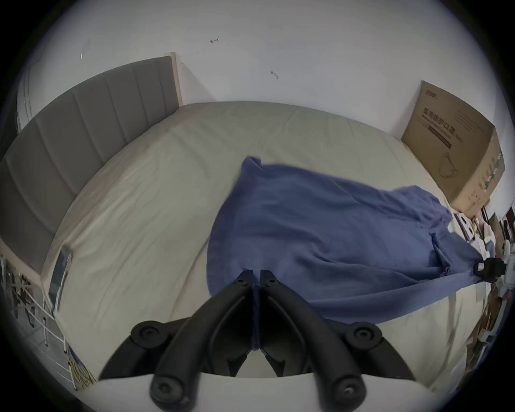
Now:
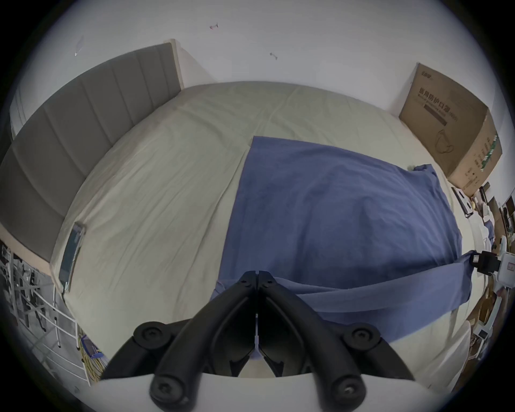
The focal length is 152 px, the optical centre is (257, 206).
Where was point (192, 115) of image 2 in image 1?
[184, 139]
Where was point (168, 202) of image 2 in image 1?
[147, 248]
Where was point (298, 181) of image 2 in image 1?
[290, 233]
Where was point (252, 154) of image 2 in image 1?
[239, 195]
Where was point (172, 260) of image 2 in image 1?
[150, 313]
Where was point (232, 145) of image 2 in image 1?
[219, 182]
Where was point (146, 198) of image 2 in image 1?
[127, 238]
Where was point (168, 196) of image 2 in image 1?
[147, 240]
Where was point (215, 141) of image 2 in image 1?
[201, 175]
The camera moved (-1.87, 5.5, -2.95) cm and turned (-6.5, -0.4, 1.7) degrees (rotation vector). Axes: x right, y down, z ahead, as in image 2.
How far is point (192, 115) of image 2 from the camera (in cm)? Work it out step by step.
Same point in image 1: (184, 139)
Lens distortion: too large to triangulate
Estimated depth ≈ 41.7 cm
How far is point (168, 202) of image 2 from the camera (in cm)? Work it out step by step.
Same point in image 1: (147, 248)
Lens distortion: too large to triangulate
Estimated depth ≈ 23.0 cm
